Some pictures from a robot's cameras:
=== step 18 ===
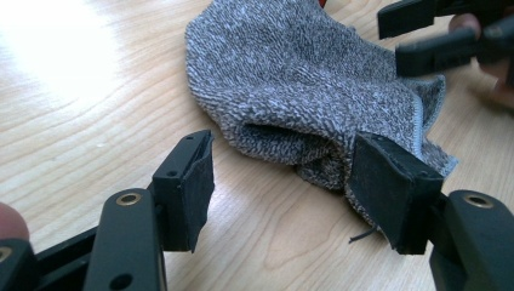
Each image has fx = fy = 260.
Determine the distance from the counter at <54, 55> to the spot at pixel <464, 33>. 23.5 centimeters
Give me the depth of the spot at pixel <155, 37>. 18.4 centimeters
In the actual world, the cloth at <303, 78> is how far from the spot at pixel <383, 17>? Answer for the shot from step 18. 10.1 centimeters
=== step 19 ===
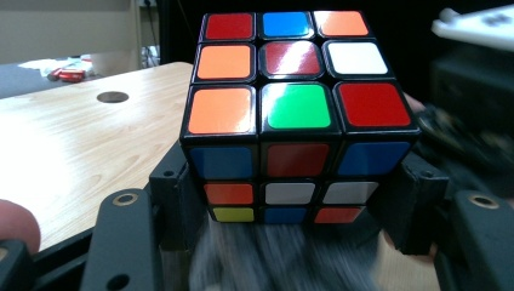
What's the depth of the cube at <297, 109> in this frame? 7.1 centimeters
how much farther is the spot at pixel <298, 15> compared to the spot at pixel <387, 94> 2.1 centimeters
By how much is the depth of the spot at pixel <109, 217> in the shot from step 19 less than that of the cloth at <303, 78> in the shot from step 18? 9.8 centimeters
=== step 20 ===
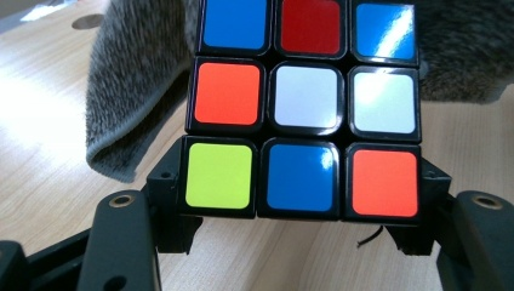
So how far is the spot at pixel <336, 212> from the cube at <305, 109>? 2.7 centimeters
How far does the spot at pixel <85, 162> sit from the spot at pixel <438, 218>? 23.0 centimeters
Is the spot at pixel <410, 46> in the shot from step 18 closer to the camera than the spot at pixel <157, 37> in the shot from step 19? Yes
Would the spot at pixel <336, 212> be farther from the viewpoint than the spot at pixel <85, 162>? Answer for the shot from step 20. No
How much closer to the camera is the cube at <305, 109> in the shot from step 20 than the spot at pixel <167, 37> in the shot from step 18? 11.7 centimeters
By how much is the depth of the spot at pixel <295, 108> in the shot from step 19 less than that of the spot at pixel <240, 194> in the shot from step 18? 5.8 centimeters
